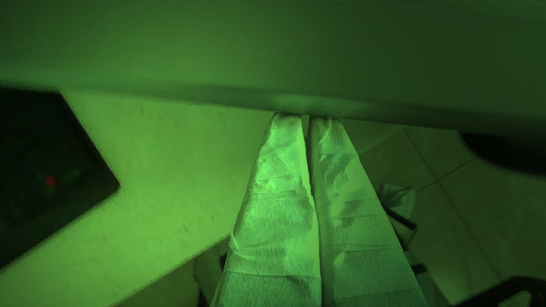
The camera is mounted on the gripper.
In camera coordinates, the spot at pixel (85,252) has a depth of 39 cm.
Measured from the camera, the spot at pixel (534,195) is 116 cm away.
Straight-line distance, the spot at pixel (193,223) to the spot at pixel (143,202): 5 cm.
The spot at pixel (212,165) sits 37 cm from the camera.
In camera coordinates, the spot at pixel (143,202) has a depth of 38 cm.
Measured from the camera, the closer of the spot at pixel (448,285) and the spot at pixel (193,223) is the spot at pixel (193,223).
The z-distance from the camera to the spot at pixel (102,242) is 39 cm.
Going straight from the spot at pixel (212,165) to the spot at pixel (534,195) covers 114 cm.
